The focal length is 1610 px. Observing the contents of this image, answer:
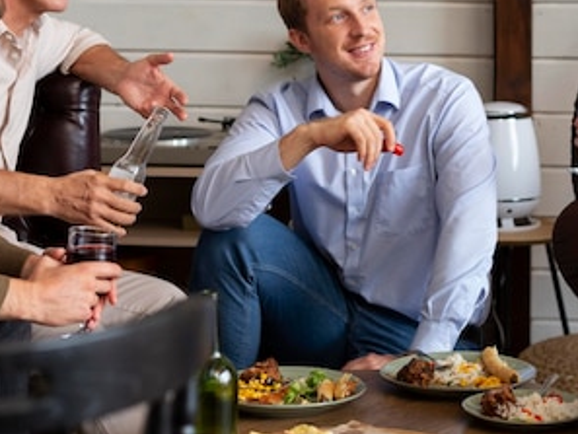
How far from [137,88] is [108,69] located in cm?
10

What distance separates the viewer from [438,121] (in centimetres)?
314

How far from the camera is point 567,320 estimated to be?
4.37 m

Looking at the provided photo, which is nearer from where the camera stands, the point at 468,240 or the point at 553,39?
the point at 468,240

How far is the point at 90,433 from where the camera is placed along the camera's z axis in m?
2.77

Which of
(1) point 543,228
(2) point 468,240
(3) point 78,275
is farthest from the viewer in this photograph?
(1) point 543,228

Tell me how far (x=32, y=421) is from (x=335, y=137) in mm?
1712

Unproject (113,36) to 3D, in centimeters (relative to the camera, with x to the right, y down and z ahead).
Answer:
(-49, -51, 454)

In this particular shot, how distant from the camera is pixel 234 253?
310 centimetres

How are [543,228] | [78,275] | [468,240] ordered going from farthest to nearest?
[543,228] → [468,240] → [78,275]

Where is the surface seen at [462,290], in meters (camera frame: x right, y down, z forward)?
(0.32, 0.14, 2.97)

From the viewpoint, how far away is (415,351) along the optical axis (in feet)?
9.58

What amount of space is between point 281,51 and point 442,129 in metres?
1.34

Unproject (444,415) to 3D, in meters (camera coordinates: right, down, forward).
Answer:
(0.23, 0.29, 2.38)

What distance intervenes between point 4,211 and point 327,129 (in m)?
0.62

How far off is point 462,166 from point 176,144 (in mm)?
1249

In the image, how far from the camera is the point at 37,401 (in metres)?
1.18

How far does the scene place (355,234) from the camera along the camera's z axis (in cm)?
319

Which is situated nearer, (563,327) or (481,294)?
(481,294)

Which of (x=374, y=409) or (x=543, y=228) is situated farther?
(x=543, y=228)

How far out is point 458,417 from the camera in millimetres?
2372

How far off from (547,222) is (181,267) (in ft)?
3.19

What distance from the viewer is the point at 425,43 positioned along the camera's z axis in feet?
14.3
